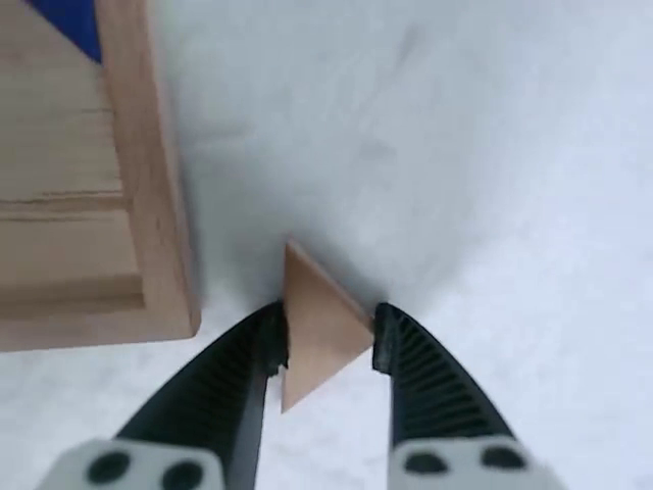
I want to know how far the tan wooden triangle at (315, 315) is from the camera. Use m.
0.120 m

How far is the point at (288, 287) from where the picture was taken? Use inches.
4.7 in

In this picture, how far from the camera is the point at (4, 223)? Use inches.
4.4 in

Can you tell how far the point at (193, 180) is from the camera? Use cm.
11.0 cm

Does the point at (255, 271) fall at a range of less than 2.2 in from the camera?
nope

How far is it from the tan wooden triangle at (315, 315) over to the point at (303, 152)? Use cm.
4.2 cm

